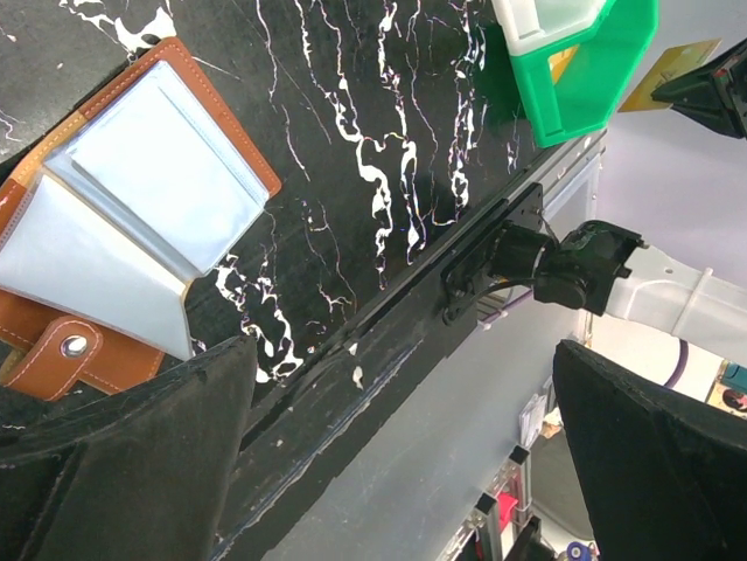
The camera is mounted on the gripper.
Query: If the arm jogs its gripper a bit to the left in the camera image, does that move it toward or away from the wallet at (121, 209)?
Result: toward
Query: Panning which way, right or left, would carry the brown card holder at (111, 361) out of view before it ever reaches the centre?
Result: right
Query: To tow the wallet at (121, 209) toward the nearer side edge of the picture, do you pull it left?
Result: yes
Query: Which way should I slide the crop box to centre the brown card holder at (111, 361), right or left?
Result: left
